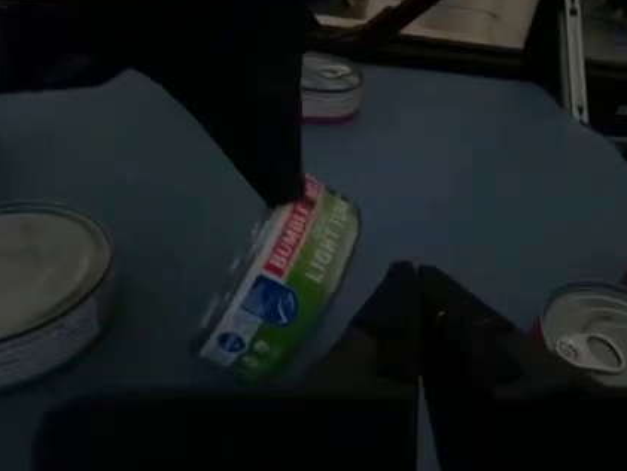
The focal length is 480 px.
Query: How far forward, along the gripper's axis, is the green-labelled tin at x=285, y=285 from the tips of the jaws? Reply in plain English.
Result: Measured along the approach axis, the fingertips are short of the green-labelled tin at x=285, y=285 by 0.050 m.
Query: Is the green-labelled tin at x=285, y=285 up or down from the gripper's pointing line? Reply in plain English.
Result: In the gripper frame, pointing straight at the green-labelled tin at x=285, y=285 requires the gripper to move down.
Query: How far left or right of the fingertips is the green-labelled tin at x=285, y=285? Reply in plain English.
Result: The off-center distance of the green-labelled tin at x=285, y=285 from the gripper centerline is 0.043 m to the left.
